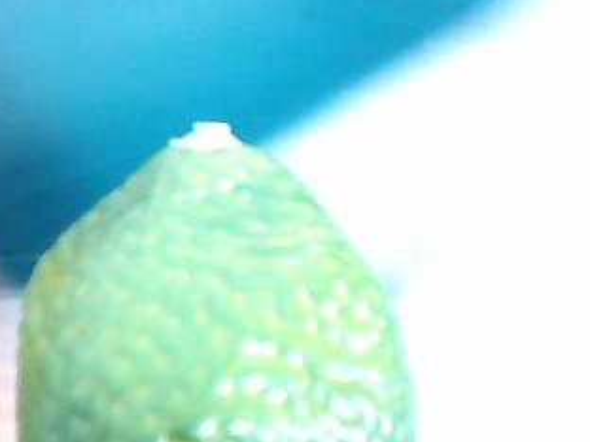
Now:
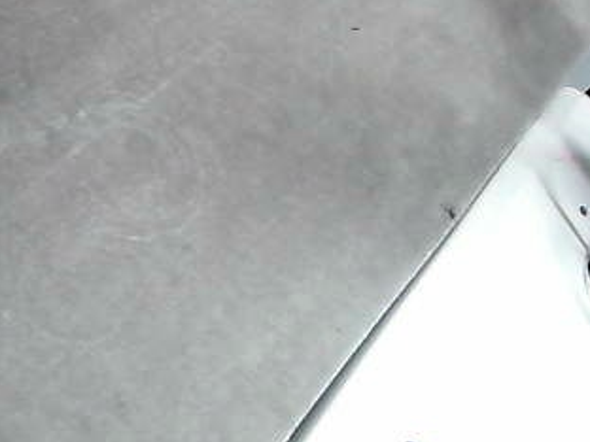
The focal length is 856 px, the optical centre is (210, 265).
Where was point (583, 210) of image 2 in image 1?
out of view
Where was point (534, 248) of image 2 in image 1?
out of view
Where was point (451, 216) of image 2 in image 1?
out of view
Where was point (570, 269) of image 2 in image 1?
out of view
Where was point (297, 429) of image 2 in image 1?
out of view
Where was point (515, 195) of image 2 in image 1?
out of view
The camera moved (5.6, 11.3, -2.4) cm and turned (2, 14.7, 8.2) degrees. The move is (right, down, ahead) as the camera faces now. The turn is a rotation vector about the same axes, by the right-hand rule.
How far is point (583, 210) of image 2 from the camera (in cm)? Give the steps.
Match in image 1: out of view, so can't triangulate
Estimated depth ~ 48.8 cm
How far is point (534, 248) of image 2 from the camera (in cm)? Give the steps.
Match in image 1: out of view, so can't triangulate
Estimated depth ~ 45.8 cm
